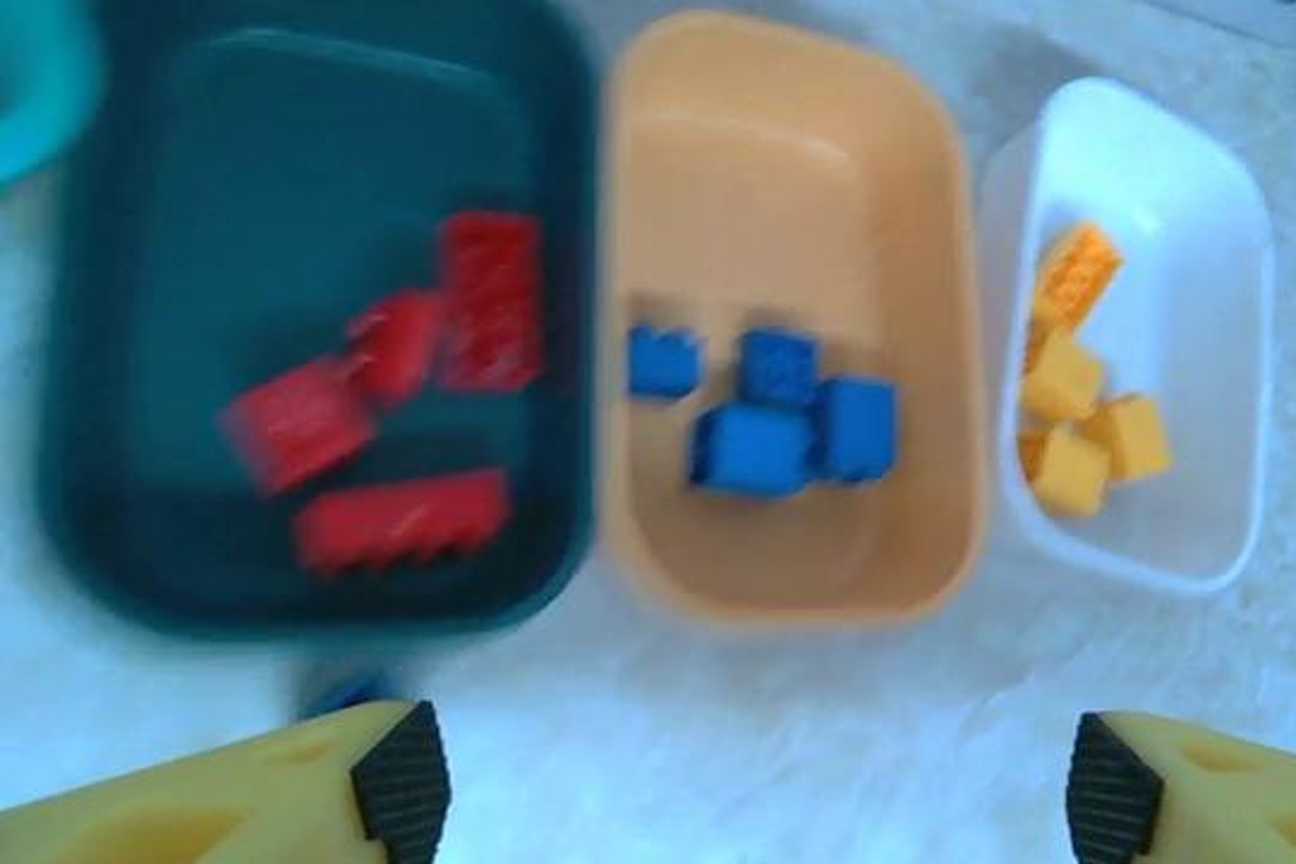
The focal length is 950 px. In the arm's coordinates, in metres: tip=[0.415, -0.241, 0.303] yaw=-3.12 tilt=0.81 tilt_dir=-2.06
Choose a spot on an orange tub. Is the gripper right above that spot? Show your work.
Orange tub: at (767, 187)
Going straight down, the gripper lands at: (389, 660)
Error right in the image ≈ 0.149 m
Error up in the image ≈ 0.217 m
Image right, in the arm's axes = (cos(yaw), sin(yaw)) = (cos(-3.12), sin(-3.12)) = (-1.000, -0.022)
Image up, in the arm's axes = (-sin(yaw), cos(yaw)) = (0.022, -1.000)
Move = error right * image right + error up * image up = 0.149 * (-1.000, -0.022) + 0.217 * (0.022, -1.000) = (-0.144, -0.220) m
Target = tip + move = (0.415, -0.241) + (-0.144, -0.220) = (0.271, -0.461) m
Length of the move = sqrt((-0.144)^2 + (-0.220)^2) = 0.263 m
Lined up (within 0.02 m)? 0.263 >= 0.02, so no
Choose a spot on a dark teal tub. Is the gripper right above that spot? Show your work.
Dark teal tub: at (291, 142)
Going straight down, the gripper lands at: (389, 660)
Error right in the image ≈ -0.054 m
Error up in the image ≈ 0.191 m
Image right, in the arm's axes = (cos(yaw), sin(yaw)) = (cos(-3.12), sin(-3.12)) = (-1.000, -0.022)
Image up, in the arm's axes = (-sin(yaw), cos(yaw)) = (0.022, -1.000)
Move = error right * image right + error up * image up = -0.054 * (-1.000, -0.022) + 0.191 * (0.022, -1.000) = (0.058, -0.190) m
Target = tip + move = (0.415, -0.241) + (0.058, -0.190) = (0.473, -0.431) m
Length of the move = sqrt(0.058^2 + (-0.190)^2) = 0.199 m
Lined up (within 0.02 m)? 0.199 >= 0.02, so no
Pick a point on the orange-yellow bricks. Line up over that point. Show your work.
Orange-yellow bricks: at (1064, 379)
Going straight down, the gripper lands at: (389, 660)
Error right in the image ≈ 0.298 m
Error up in the image ≈ 0.135 m
Image right, in the arm's axes = (cos(yaw), sin(yaw)) = (cos(-3.12), sin(-3.12)) = (-1.000, -0.022)
Image up, in the arm's axes = (-sin(yaw), cos(yaw)) = (0.022, -1.000)
Move = error right * image right + error up * image up = 0.298 * (-1.000, -0.022) + 0.135 * (0.022, -1.000) = (-0.295, -0.142) m
Target = tip + move = (0.415, -0.241) + (-0.295, -0.142) = (0.120, -0.383) m
Length of the move = sqrt((-0.295)^2 + (-0.142)^2) = 0.327 m
Lined up to begin with (within 0.02 m)? 0.327 >= 0.02, so no
